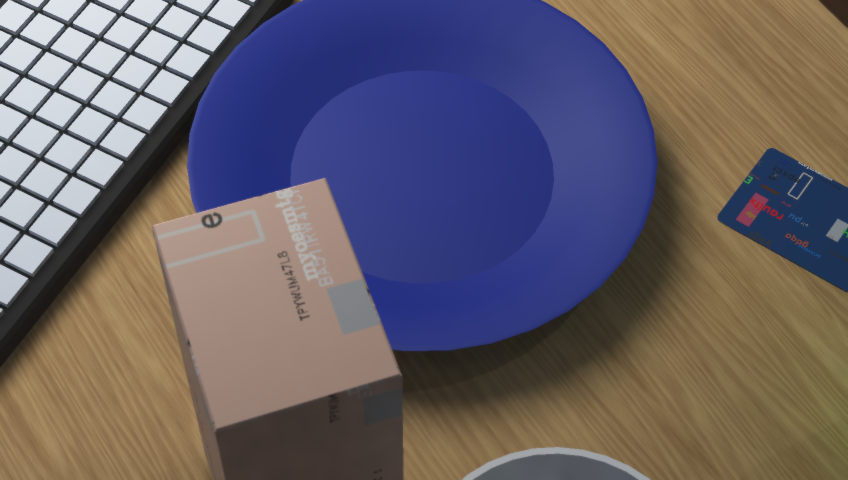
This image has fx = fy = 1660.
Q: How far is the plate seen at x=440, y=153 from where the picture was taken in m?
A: 0.815 meters
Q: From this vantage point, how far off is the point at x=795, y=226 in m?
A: 0.796 meters
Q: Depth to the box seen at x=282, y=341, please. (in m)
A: 0.552 meters
